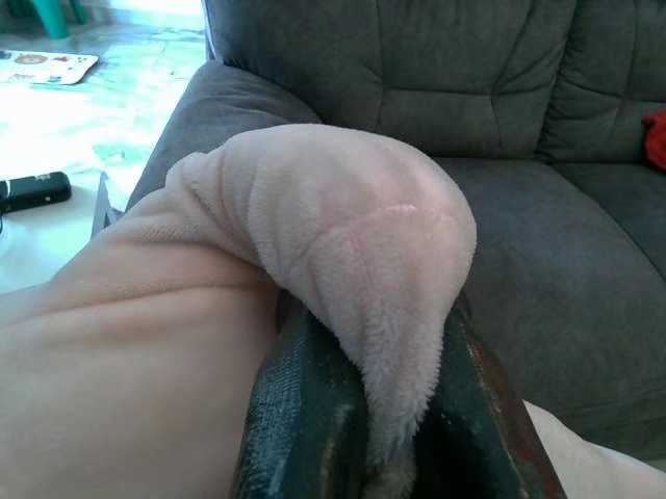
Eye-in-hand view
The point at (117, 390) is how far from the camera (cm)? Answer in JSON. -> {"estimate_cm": 8.9}
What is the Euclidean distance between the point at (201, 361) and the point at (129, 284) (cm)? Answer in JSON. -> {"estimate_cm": 2.7}
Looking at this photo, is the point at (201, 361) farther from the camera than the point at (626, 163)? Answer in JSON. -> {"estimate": false}
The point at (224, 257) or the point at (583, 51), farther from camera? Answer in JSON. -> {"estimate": "point at (583, 51)"}
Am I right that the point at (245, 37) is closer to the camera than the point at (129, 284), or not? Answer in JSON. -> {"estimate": false}
